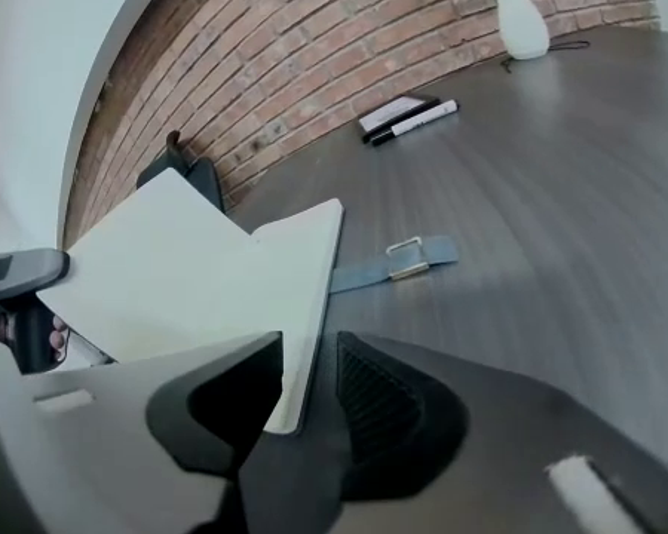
Using depth, how far is the buckled strap at [398, 263] from the spot at [340, 322]? Answer in millimeters.
Looks like 54 mm.

Using depth, how far is the spot at [310, 429] from the spot at [218, 206]? Answer in millimeters.
Looks like 596 mm.

Using depth, how far is the spot at [514, 128] from the spot at [221, 52]? Answer in millimeters.
Looks like 721 mm.

Using depth, how far is the spot at [422, 244] from the spot at [287, 208]? Answer in millimeters.
Looks like 239 mm.

Is the spot at [514, 128] farther from the camera than the spot at [422, 244]?
yes

